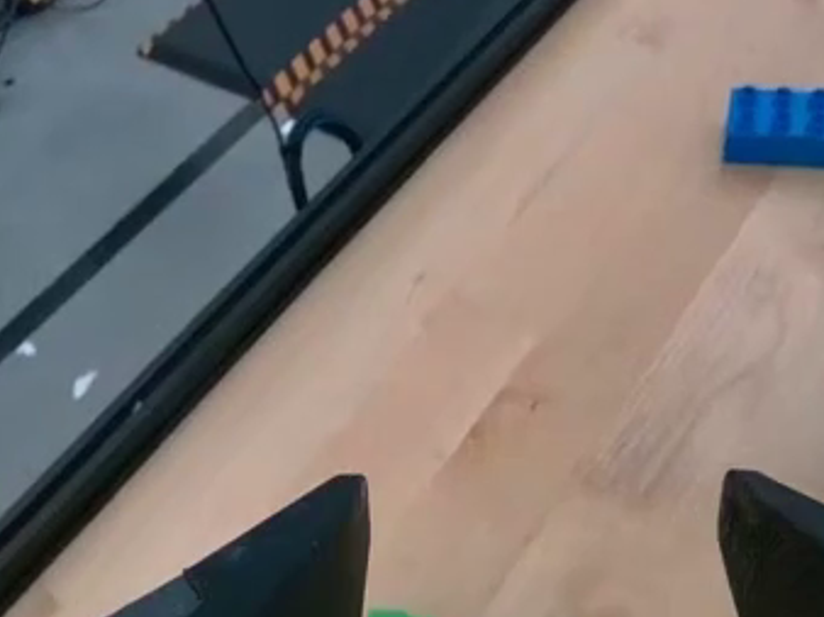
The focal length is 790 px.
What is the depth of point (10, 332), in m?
1.54
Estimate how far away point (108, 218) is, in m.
1.66
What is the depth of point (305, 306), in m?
0.37
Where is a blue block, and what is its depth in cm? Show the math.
Pixel: (793, 128)
Endpoints: (796, 164), (801, 91)
Size in the image = sqrt((801 - 796)^2 + (164 - 91)^2) = 73 px
True size ≈ 3.5 cm
Depth = focal length * true size / size in the image = 790 * 3.5 / 73 = 37.9 cm
